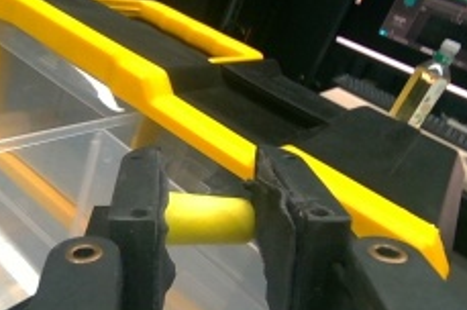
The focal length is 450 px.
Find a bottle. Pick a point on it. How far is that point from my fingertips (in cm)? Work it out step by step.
Where the fingertips would meet: at (205, 178), depth ≈ 11.2 cm
Bottle: at (425, 82), depth ≈ 113.5 cm
Forward = object depth − fingertip depth = 113.5 − 11.2 = 102.3 cm
Right of the fingertips ≈ 64.6 cm
Down from the fingertips ≈ -18.7 cm
Distance = √(forward² + right² + down²) = √(102.3² + 64.6² + (-18.7)²) = 122.4 cm
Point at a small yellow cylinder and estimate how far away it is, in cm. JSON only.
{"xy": [206, 219], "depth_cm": 9.2}
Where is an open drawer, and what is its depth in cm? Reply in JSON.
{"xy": [45, 176], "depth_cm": 18.8}
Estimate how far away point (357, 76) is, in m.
1.64
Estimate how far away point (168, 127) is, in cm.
19.2
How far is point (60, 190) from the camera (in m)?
0.20
